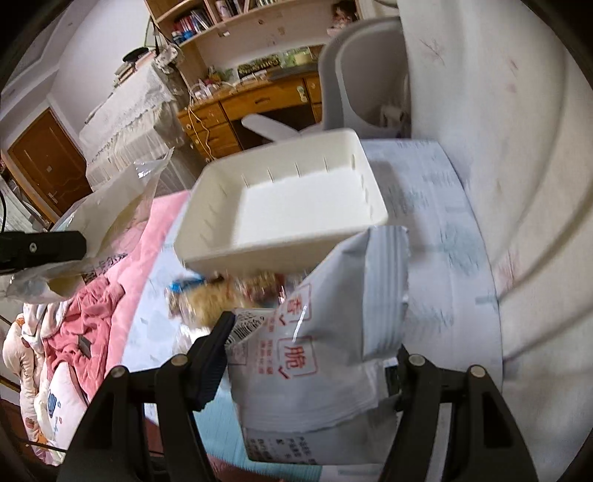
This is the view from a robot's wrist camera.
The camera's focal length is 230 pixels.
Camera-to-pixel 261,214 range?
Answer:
428mm
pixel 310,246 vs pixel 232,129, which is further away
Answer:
Pixel 232,129
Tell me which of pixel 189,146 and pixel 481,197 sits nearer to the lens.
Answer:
Pixel 481,197
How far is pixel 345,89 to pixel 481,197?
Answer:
357mm
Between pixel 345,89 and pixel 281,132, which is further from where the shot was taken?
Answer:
Pixel 281,132
